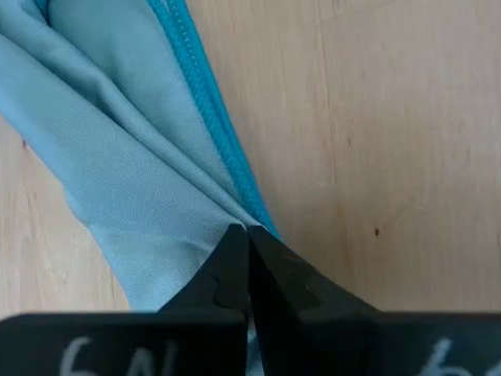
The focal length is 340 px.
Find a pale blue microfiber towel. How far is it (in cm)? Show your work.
Location: (89, 68)
Opposite edges: (37, 153), (193, 27)
Apparent size = sqrt((193 - 37)^2 + (153 - 27)^2) = 201 px
Physical size: about 7.6 cm
Distance from the camera = focal length * physical size / apparent size = 340 * 7.6 / 201 = 12.9 cm
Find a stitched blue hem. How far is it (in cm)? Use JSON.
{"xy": [205, 99], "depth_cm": 11.8}
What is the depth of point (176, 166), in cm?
12.1
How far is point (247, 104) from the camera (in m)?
0.112
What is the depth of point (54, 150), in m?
0.129
